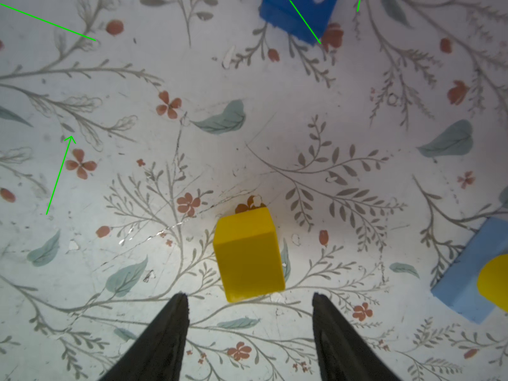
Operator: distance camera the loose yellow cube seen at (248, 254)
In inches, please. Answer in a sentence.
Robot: I'd estimate 3.8 inches.
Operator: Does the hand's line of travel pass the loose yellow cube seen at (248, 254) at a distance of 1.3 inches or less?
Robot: yes
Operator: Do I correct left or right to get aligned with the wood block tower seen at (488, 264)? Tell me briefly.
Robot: Confirmed: right.
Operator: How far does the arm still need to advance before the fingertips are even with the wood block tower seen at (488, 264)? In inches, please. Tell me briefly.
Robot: About 1.2 inches.
